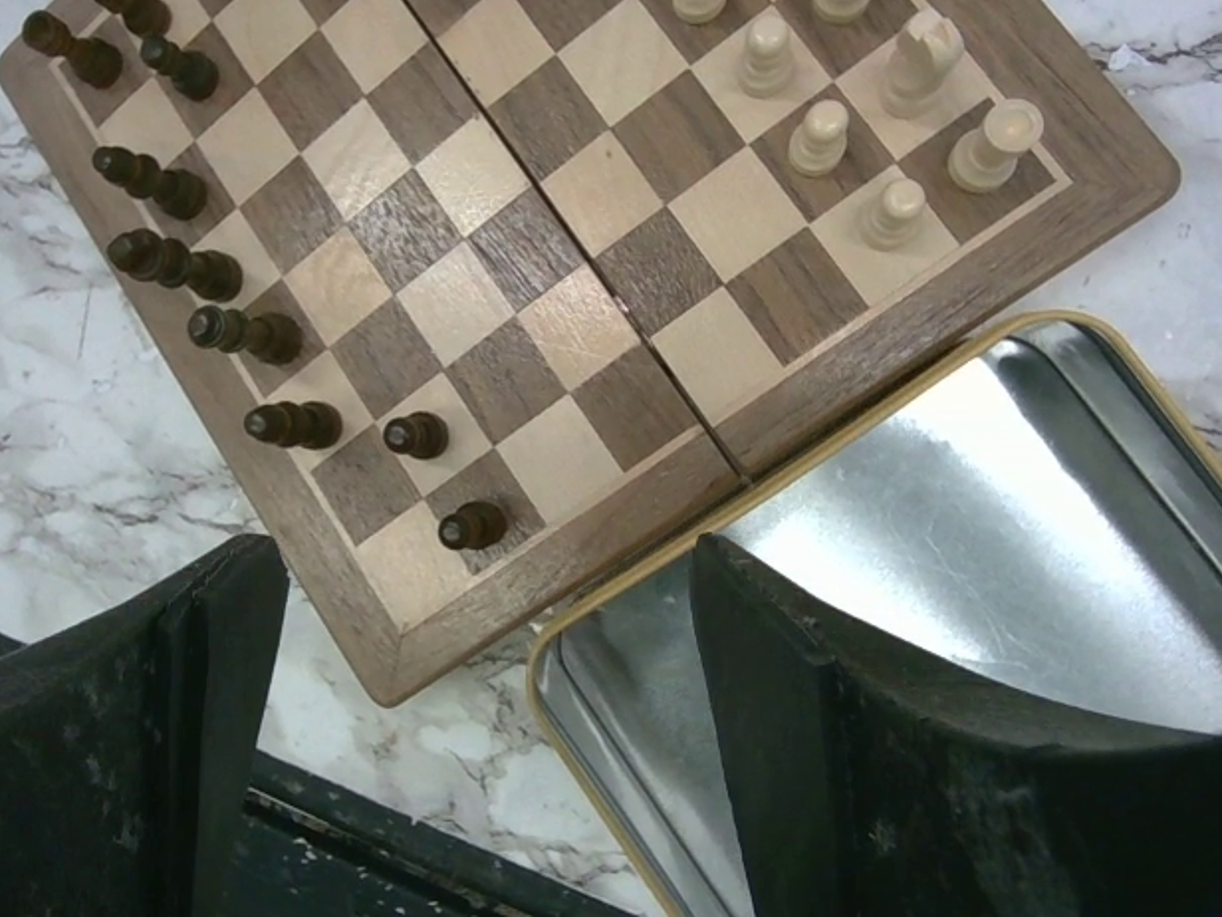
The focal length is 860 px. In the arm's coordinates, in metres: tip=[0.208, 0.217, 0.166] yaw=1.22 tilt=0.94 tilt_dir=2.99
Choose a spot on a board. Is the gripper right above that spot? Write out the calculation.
Board: at (381, 221)
Going straight down, the gripper lands at: (601, 523)
Error right in the image: about -0.072 m
Error up in the image: about 0.100 m
Image right, in the arm's axes = (cos(yaw), sin(yaw)) = (cos(1.22), sin(1.22)) = (0.344, 0.939)
Image up, in the arm's axes = (-sin(yaw), cos(yaw)) = (-0.939, 0.344)
Move = error right * image right + error up * image up = -0.072 * (0.344, 0.939) + 0.100 * (-0.939, 0.344) = (-0.119, -0.033) m
Target = tip + move = (0.208, 0.217) + (-0.119, -0.033) = (0.089, 0.184) m
Length of the move = sqrt((-0.119)^2 + (-0.033)^2) = 0.123 m
Lined up (within 0.02 m)? 0.123 >= 0.02, so no
